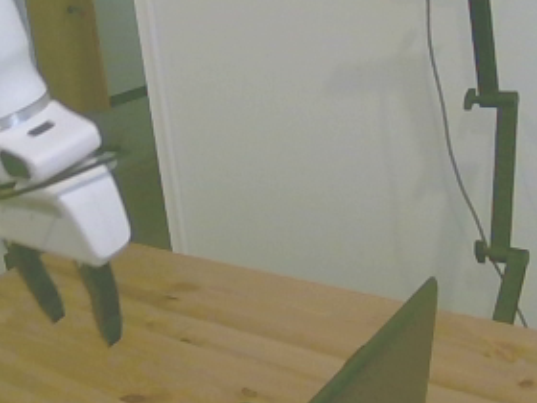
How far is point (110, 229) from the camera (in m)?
0.58
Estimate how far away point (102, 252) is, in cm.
57.6
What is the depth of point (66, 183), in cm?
56.0
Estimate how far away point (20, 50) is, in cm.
58.0
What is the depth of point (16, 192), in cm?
63.0
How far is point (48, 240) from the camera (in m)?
0.62
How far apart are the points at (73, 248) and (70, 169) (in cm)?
6.9
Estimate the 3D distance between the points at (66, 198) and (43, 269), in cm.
16.9
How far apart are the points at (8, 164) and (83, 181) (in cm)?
6.0
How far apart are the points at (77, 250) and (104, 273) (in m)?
0.04
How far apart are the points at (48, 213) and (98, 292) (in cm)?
8.1
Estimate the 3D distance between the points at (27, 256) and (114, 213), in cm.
15.1
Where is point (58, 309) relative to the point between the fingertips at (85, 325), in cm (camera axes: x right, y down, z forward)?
-3.0, -0.9, 2.6
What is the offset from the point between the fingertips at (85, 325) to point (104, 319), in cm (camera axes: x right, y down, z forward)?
2.4, -1.7, -5.1
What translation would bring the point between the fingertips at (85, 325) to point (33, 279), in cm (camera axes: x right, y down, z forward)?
-4.9, -4.1, 0.5
